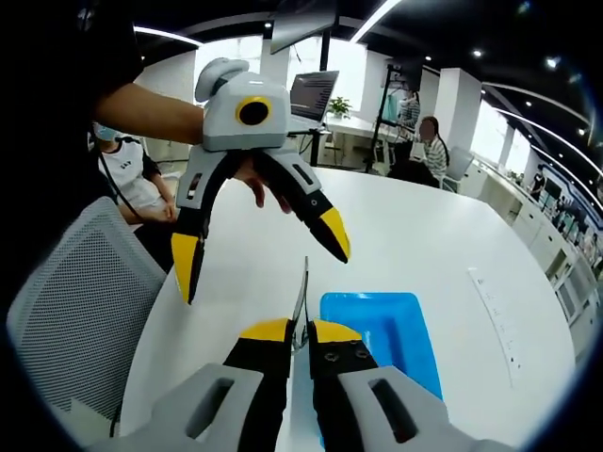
Q1. Which is nearer to the camera, would you say: point column 276, row 222 or point column 337, row 91?
A1. Point column 276, row 222.

Q2. Depth-wise, point column 442, row 280 or point column 272, row 73: which comes first?
A2. Point column 442, row 280.

Q3. Can you tell me which is farther away, point column 350, row 334 or point column 402, row 121?
A3. Point column 402, row 121.

Q4. From the camera, how far is point column 338, row 346 (cm)?
A4. 7.8 centimeters.

